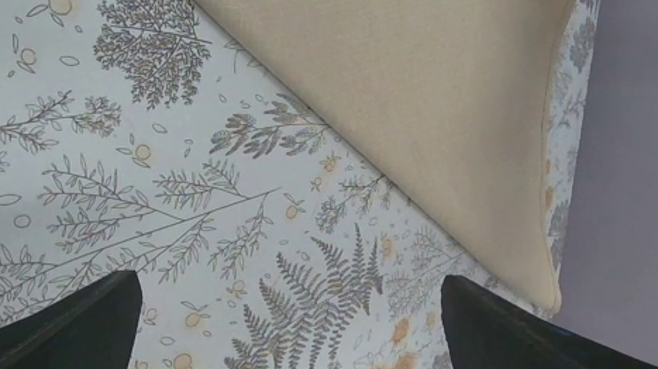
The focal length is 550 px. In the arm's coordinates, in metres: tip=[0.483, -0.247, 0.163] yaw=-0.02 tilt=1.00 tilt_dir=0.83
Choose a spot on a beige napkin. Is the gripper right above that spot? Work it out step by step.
Beige napkin: at (406, 2)
Going straight down, the gripper lands at: (68, 216)
Error right in the picture ≈ 0.236 m
Error up in the picture ≈ 0.119 m
Picture right, in the arm's axes = (cos(yaw), sin(yaw)) = (cos(-0.02), sin(-0.02)) = (1.000, -0.020)
Picture up, in the arm's axes = (-sin(yaw), cos(yaw)) = (0.020, 1.000)
Move = error right · picture right + error up · picture up = 0.236 · (1.000, -0.020) + 0.119 · (0.020, 1.000) = (0.238, 0.114) m
Target = tip + move = (0.483, -0.247) + (0.238, 0.114) = (0.721, -0.133) m
Length of the move = √(0.238² + 0.114²) = 0.264 m
Lined up (within 0.02 m)? 0.264 ≥ 0.02, so no
